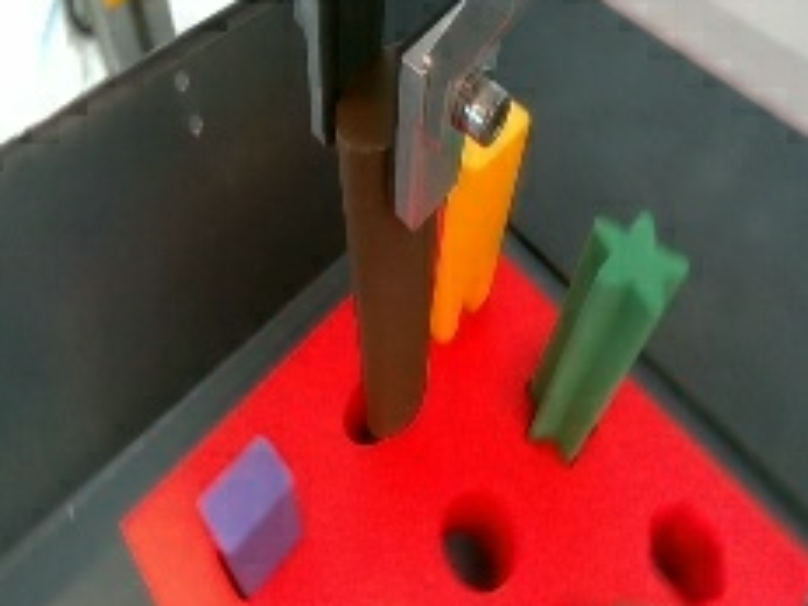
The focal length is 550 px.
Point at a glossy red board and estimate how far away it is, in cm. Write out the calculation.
Position in the image: (645, 520)
Edge pixels: (162, 483), (736, 483)
Apparent span = 736 - 162 = 574 px
True span ≈ 28.1 cm
Distance = focal length · true span / apparent span = 550 · 28.1 / 574 = 26.9 cm
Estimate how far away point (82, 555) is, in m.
0.296
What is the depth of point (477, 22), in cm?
11.3
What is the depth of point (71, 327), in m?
0.280
